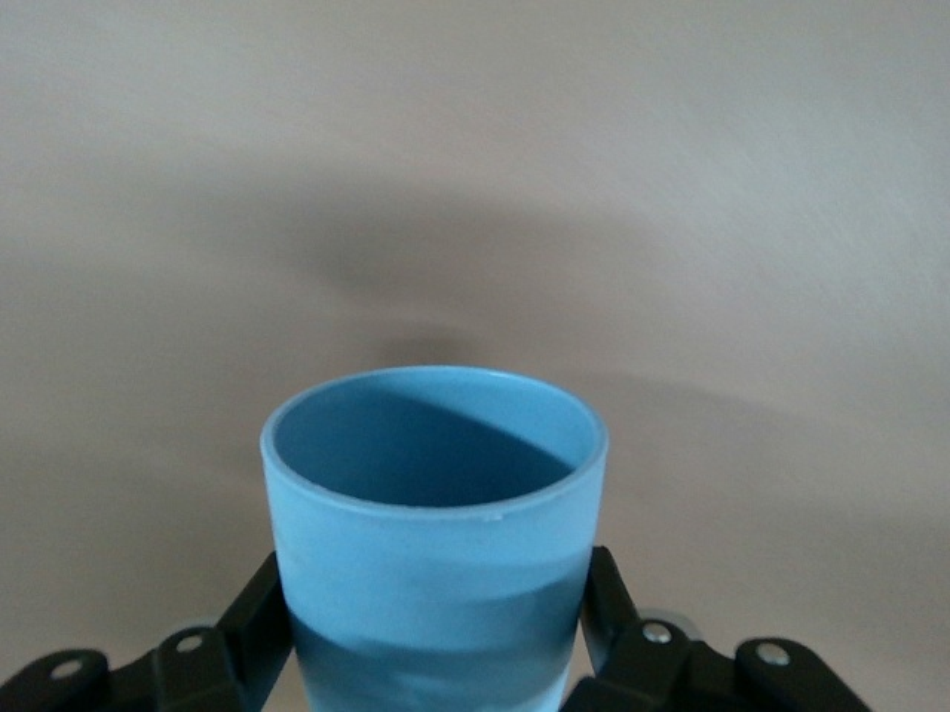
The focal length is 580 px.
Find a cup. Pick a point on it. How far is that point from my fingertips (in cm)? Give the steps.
Where the fingertips would meet: at (440, 567), depth ≈ 16.4 cm
Cup: at (434, 490), depth ≈ 17.7 cm
Forward = object depth - fingertip depth = 17.7 - 16.4 = 1.3 cm
Right of the fingertips ≈ -0.3 cm
Down from the fingertips ≈ -1.9 cm
Straight-line distance = sqrt(forward^2 + right^2 + down^2) = sqrt(1.3^2 + (-0.3)^2 + (-1.9)^2) = 2.3 cm
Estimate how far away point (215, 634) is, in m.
0.11
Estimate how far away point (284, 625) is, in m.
0.14
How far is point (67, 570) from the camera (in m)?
0.31
